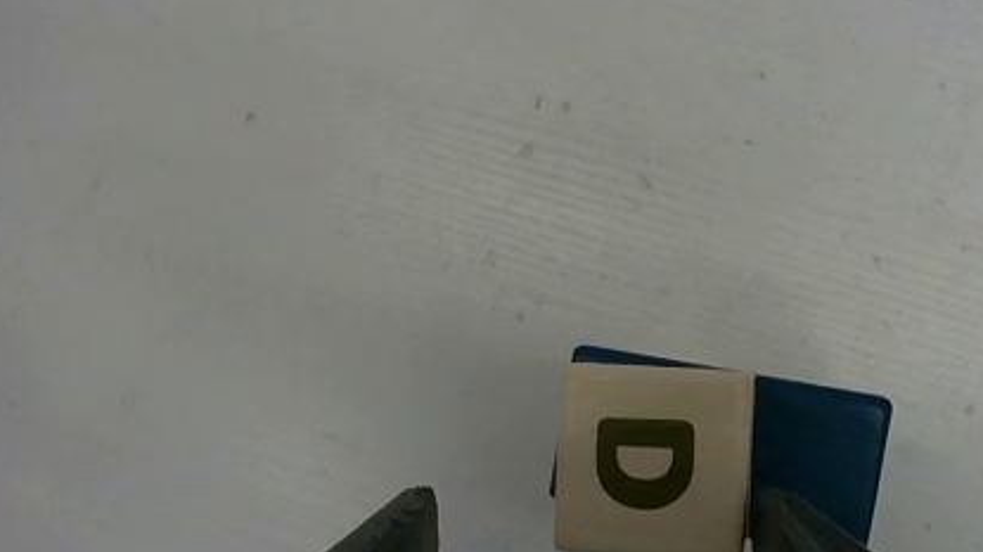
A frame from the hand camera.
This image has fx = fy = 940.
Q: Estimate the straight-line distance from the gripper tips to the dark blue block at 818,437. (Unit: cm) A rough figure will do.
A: 4cm.
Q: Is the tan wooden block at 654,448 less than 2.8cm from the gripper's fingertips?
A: Yep.
